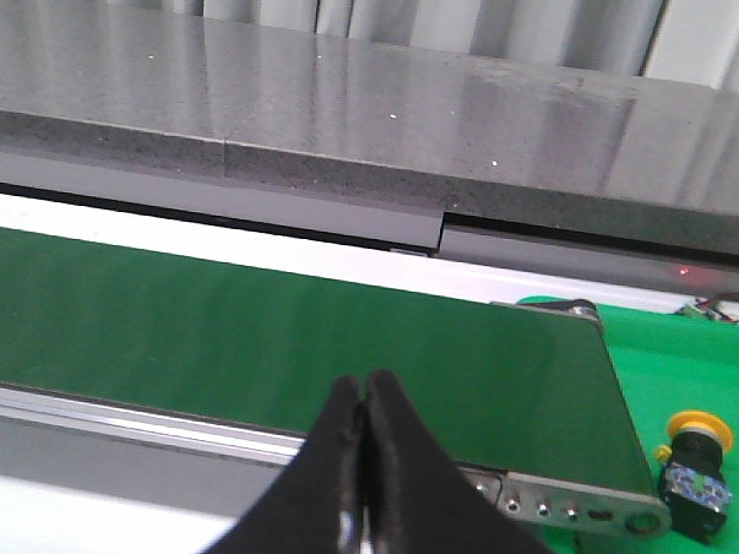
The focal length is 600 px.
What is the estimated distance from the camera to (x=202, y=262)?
0.430 metres

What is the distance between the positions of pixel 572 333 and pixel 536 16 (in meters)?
0.823

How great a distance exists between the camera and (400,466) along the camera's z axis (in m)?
0.081

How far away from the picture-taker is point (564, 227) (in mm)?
577

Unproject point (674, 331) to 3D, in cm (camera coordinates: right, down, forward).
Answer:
(25.0, 4.4, 50.5)

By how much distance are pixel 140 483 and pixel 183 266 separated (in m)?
0.146

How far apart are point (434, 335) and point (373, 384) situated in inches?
11.27

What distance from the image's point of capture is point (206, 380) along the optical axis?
1.089 feet

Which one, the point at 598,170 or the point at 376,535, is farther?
the point at 598,170

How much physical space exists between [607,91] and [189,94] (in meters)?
0.638

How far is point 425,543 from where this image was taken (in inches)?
2.53

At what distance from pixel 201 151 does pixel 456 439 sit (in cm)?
39.0

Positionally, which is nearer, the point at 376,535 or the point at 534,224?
the point at 376,535

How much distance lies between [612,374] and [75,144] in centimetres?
52.2

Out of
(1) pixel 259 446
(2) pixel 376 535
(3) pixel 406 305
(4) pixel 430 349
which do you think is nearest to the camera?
(2) pixel 376 535

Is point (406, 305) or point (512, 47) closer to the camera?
point (406, 305)

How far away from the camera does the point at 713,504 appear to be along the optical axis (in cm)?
34.7

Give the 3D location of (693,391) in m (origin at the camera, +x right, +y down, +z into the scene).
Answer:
(0.251, 0.088, 0.479)

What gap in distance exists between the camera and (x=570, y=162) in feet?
2.074

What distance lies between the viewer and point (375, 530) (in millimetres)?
94

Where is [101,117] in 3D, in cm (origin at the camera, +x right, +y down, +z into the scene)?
(-26.3, -15.7, 58.7)

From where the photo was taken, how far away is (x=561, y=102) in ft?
2.787

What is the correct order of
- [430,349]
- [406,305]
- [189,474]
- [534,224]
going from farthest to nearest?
[534,224]
[406,305]
[430,349]
[189,474]
